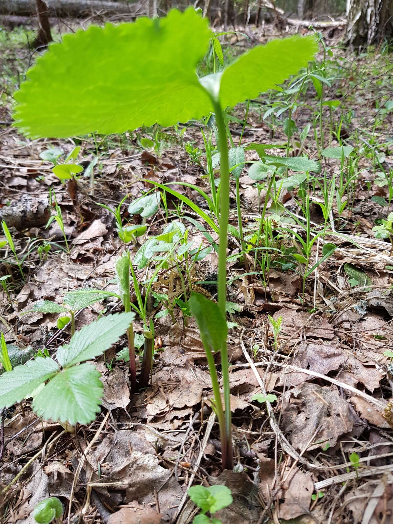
Which is farther away in this picture, the green plant stem near (222,274) or the small green leaf near (94,338)?
Answer: The small green leaf
How long does the green plant stem near (222,274) measure from end to end? (Unit: metres)
Answer: 0.13 metres
How wide does the hand have to open to take the dry brown leaf near (316,416)? (Unit: metres)
Answer: 0.03 metres
